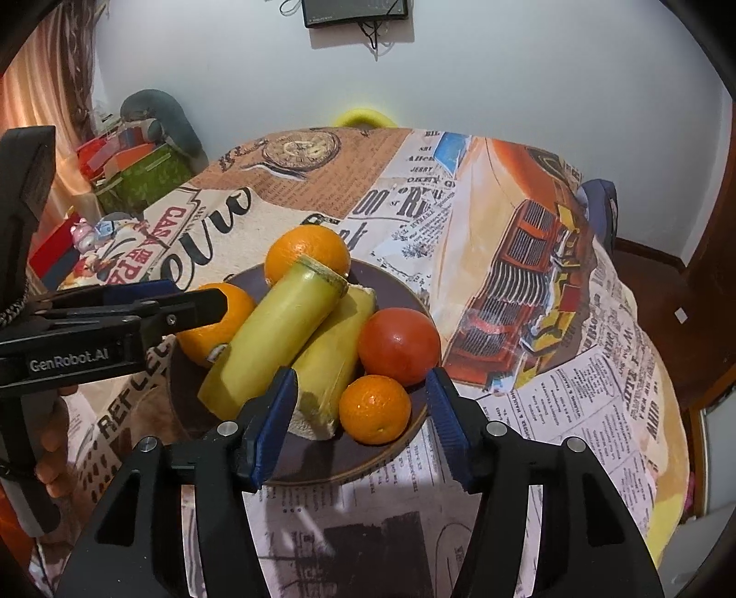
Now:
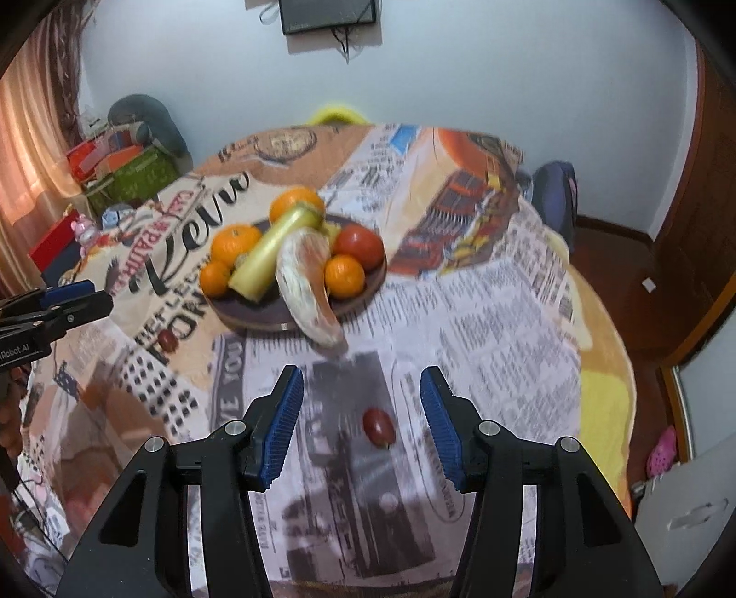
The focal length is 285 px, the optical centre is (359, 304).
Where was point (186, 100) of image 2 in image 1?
[202, 96]
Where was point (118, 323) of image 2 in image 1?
[86, 393]
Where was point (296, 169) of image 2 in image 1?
[314, 184]
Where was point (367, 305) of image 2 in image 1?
[410, 441]
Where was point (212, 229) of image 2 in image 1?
[198, 268]
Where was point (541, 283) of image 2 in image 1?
[632, 386]
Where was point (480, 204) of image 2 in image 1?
[556, 253]
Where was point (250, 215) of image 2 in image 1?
[248, 250]
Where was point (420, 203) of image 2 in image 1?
[484, 249]
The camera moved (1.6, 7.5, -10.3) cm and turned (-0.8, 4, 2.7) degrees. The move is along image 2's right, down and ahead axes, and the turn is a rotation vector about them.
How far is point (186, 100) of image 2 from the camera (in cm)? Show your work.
Match in image 1: (202, 96)
Lens distortion: too large to triangulate
Depth by eye ~ 100.9 cm
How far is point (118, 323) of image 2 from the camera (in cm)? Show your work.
Match in image 1: (86, 393)
Lens distortion: too large to triangulate
Depth by eye ~ 25.7 cm
